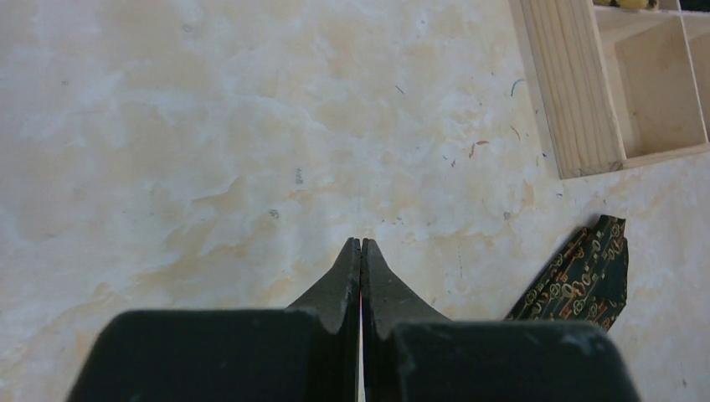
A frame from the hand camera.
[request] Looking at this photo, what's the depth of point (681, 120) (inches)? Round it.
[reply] Its depth is about 12in.
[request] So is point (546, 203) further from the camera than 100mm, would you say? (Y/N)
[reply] Y
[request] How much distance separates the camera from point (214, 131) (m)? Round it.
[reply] Its depth is about 0.19m.
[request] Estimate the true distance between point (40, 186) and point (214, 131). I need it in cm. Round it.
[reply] About 8cm.
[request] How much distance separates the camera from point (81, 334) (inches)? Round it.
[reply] Close to 6in.
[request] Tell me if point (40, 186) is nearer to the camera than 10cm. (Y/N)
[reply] N
